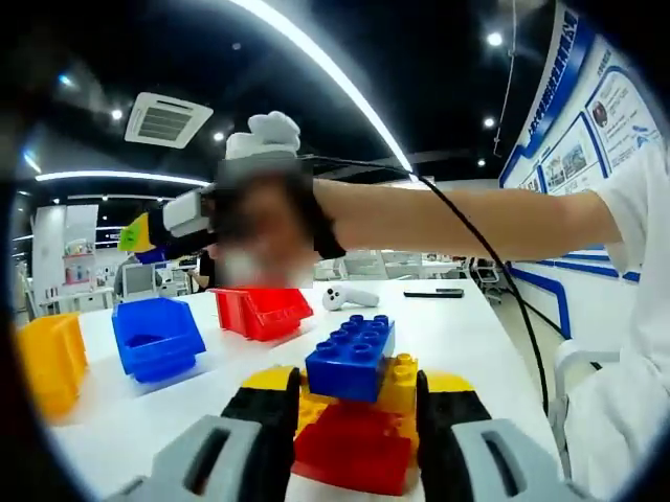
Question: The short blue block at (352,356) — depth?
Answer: 9.2 centimeters

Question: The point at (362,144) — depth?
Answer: 336.7 centimeters

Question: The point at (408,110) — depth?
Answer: 231.4 centimeters

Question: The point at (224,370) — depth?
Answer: 20.7 centimeters

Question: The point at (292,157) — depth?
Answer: 16.8 centimeters

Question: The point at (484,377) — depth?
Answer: 16.5 centimeters

